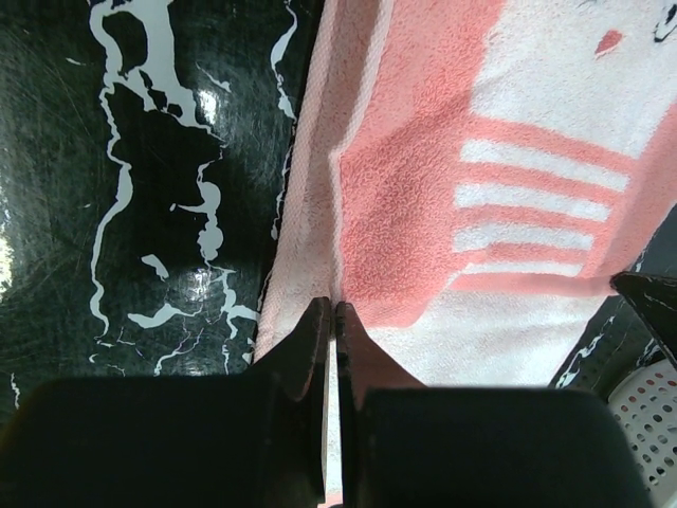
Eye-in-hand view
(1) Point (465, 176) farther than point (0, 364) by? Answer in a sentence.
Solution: The distance from the camera to point (465, 176) minus the distance to point (0, 364) comes out to 4.2 cm.
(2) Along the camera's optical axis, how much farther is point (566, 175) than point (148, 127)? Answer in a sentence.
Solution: Taking point (148, 127) as the reference, point (566, 175) is farther away by 8.2 cm.
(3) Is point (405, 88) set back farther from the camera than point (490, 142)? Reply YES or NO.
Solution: NO.
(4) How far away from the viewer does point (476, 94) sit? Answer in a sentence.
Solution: The estimated depth of point (476, 94) from the camera is 15.6 cm.
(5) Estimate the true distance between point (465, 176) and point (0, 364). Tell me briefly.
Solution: The straight-line distance between point (465, 176) and point (0, 364) is 18.0 cm.
